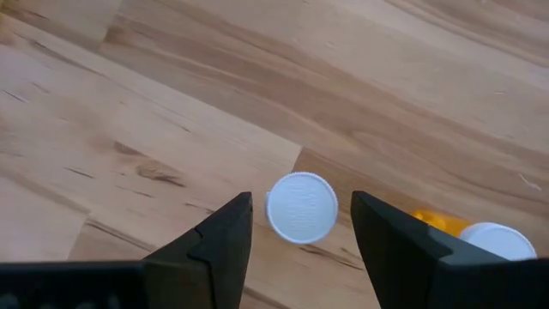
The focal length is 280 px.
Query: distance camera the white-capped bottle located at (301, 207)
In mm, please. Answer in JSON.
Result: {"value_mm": 100}
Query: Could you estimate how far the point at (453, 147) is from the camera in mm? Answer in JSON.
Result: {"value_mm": 161}
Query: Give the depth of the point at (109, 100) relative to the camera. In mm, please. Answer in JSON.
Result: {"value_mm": 171}
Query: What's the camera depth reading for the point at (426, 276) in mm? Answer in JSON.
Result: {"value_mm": 61}
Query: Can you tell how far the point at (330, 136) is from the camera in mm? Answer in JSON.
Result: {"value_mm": 164}
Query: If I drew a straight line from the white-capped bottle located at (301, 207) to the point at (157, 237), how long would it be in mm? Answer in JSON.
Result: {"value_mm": 108}
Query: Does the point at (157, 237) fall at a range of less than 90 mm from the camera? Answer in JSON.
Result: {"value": false}
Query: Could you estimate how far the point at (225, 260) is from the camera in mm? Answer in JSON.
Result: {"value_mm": 69}
